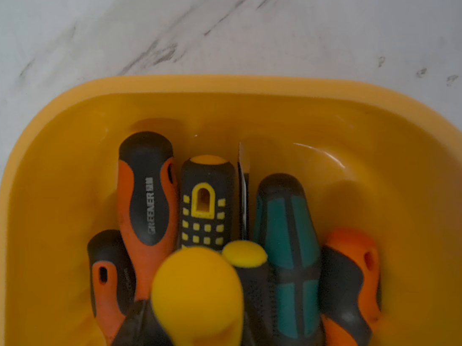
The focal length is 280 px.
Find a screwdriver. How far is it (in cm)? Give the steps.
Location: (148, 183)
Endpoints: (118, 215), (177, 215)
Size in the image = 177 - 118 = 59 px
Physical size ≈ 2.7 cm
Distance = focal length * physical size / size in the image = 280 * 2.7 / 59 = 12.8 cm
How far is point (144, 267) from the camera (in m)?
0.131
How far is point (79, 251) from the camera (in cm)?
14.4
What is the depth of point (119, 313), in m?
0.140
